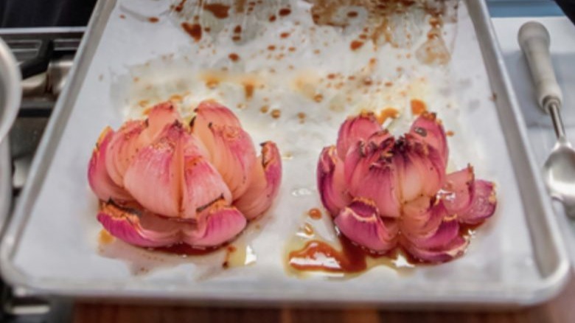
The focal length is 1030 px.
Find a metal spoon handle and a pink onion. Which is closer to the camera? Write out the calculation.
Metal spoon handle: at (540, 64), depth ≈ 77.4 cm
Pink onion: at (182, 178), depth ≈ 65.7 cm
Comparison: 65.7 < 77.4
Answer: pink onion
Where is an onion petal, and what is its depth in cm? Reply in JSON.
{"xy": [158, 174], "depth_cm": 65.5}
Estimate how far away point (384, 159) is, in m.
0.654
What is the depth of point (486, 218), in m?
0.667
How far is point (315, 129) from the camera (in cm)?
76.6
